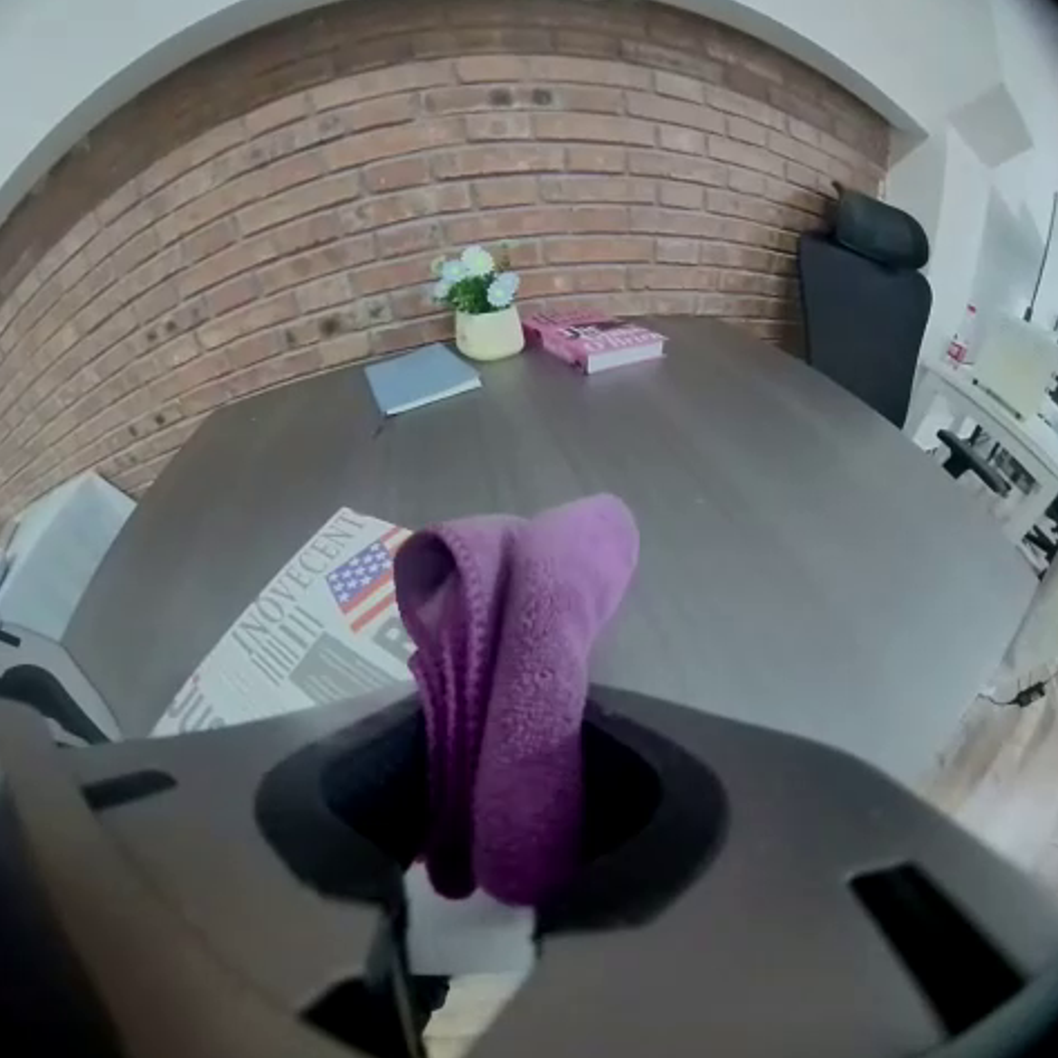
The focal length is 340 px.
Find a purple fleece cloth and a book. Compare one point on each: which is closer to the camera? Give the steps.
Purple fleece cloth: at (504, 602), depth: about 8.7 cm
Book: at (414, 379), depth: about 50.0 cm
Comparison: 8.7 < 50.0
Closer: purple fleece cloth
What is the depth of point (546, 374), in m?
0.48
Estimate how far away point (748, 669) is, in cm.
16.9
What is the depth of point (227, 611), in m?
0.25
